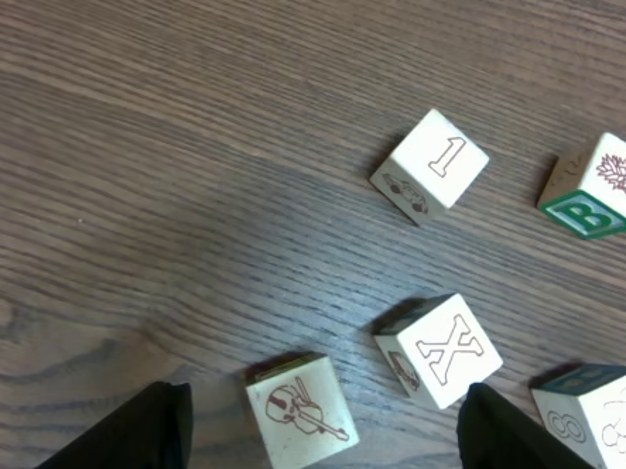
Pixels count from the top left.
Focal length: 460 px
1. how far should the hand go to the side and up or down to be in front of the lettered cube at (598, 408)
I need it in meters. Reply in plain English.
0.107m to the right and 0.055m down in the gripper's own frame.
2. Is the violin at (294, 410) at a distance of less than 0.025m from the tips of the gripper fingers? Answer yes or no.
no
3. Along the approach axis, how far is the lettered cube at (598, 408) ahead of the jaws? I need it in meters. Tell me briefly.
Approximately 0.053m.
